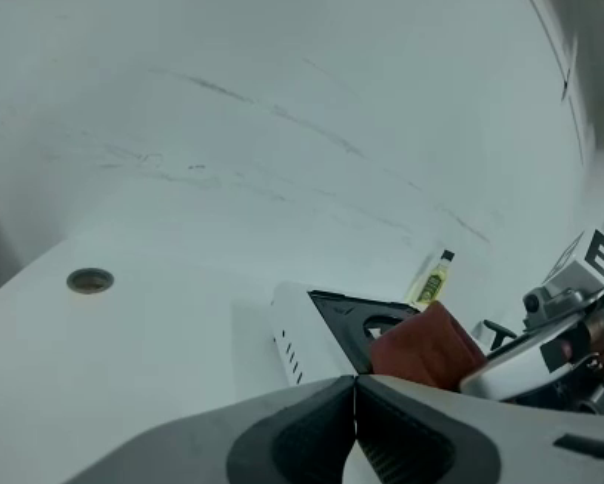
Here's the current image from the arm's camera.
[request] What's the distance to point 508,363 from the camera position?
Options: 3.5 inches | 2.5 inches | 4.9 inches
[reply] 3.5 inches
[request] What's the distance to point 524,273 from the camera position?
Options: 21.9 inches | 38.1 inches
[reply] 38.1 inches
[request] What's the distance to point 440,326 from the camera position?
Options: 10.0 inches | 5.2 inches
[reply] 5.2 inches
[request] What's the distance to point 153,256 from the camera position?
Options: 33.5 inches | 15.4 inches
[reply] 15.4 inches
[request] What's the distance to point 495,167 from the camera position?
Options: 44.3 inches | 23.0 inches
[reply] 23.0 inches
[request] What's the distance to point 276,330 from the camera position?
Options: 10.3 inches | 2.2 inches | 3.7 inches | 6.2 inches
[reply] 10.3 inches
